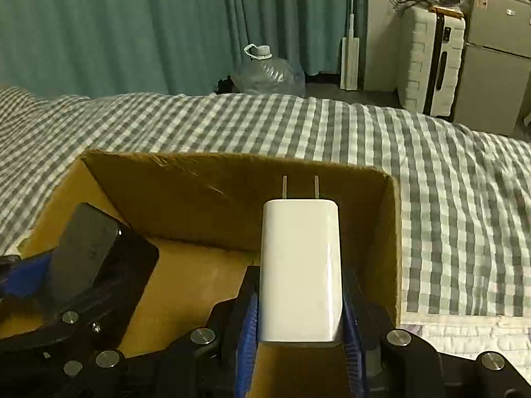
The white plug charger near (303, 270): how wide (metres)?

0.03 metres.

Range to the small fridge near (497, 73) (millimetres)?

1332 millimetres.

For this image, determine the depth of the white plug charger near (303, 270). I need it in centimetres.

10 centimetres.

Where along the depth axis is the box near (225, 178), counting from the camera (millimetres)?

188 millimetres.

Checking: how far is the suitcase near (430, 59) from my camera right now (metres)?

1.38 metres.

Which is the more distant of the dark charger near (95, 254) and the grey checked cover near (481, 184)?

The grey checked cover.

